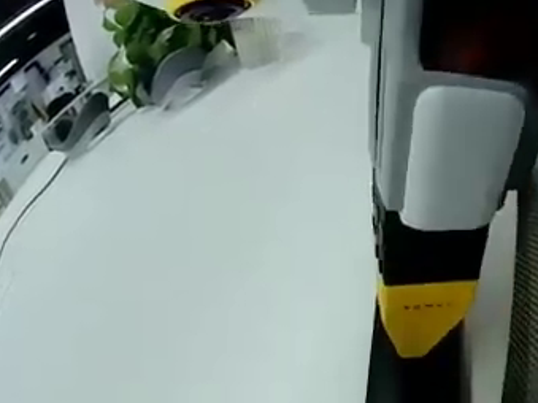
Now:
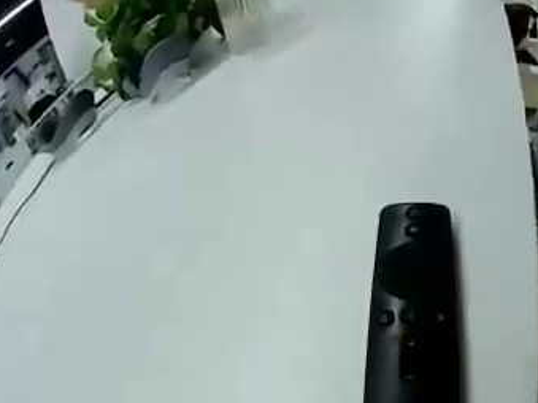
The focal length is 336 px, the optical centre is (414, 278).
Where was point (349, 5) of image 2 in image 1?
[361, 24]
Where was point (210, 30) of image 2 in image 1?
[222, 43]
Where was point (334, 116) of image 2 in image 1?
[331, 132]
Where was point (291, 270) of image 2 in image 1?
[274, 277]
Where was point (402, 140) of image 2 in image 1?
hidden
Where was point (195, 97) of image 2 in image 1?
[206, 108]
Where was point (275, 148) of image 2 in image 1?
[273, 160]
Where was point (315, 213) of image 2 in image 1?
[302, 224]
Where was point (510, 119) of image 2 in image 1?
hidden
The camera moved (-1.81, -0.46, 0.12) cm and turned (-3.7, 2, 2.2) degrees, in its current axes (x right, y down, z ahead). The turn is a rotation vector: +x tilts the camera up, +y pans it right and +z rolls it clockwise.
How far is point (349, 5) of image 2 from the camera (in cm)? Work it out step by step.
Match in image 1: (361, 24)
Lens distortion: too large to triangulate
Depth by eye ≈ 49.9 cm
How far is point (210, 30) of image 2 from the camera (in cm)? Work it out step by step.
Match in image 1: (222, 43)
Lens distortion: too large to triangulate
Depth by eye ≈ 37.0 cm
